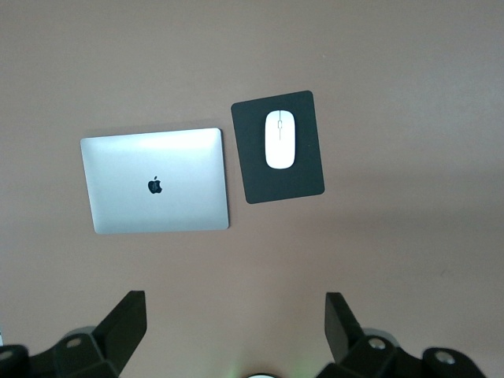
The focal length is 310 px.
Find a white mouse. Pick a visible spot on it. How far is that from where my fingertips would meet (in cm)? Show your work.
Where the fingertips would meet: pixel (235, 307), depth ≈ 16.4 cm
White mouse: pixel (280, 127), depth ≈ 59.0 cm
Ahead = object depth − fingertip depth = 59.0 − 16.4 = 42.6 cm
Right of the fingertips ≈ 6.1 cm
Down from the fingertips ≈ -18.7 cm
Total distance = √(ahead² + right² + down²) = √(42.6² + 6.1² + (-18.7)²) = 46.9 cm
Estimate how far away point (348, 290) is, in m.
0.661
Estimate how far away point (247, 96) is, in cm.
60.7
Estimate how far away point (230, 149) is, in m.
0.627
